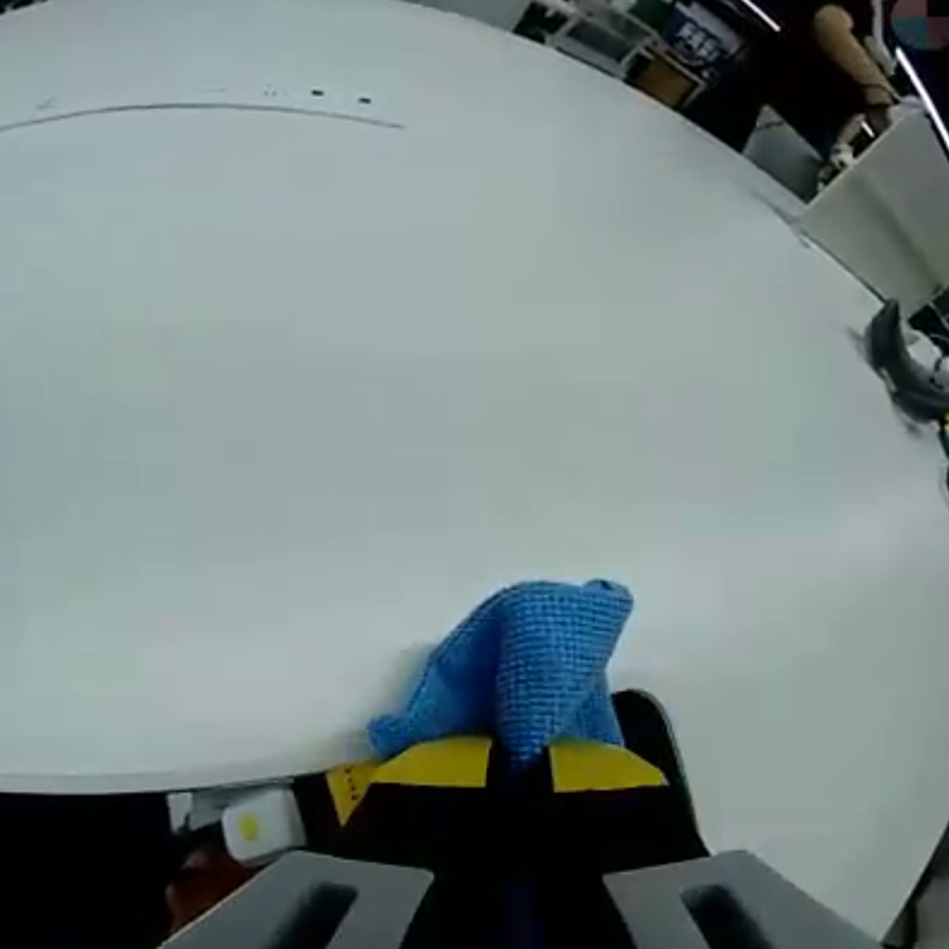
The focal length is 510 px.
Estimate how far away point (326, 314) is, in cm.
17.0
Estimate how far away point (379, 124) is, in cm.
25.1
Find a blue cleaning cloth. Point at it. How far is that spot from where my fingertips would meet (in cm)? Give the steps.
Where the fingertips would meet: pixel (495, 730), depth ≈ 12.4 cm
Blue cleaning cloth: pixel (516, 670), depth ≈ 11.6 cm
Forward = object depth - fingertip depth = 11.6 - 12.4 = -0.8 cm
Right of the fingertips ≈ 0.5 cm
Down from the fingertips ≈ -1.9 cm
Distance = √(forward² + right² + down²) = √((-0.8)² + 0.5² + (-1.9)²) = 2.1 cm
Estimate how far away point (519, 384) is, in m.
0.198
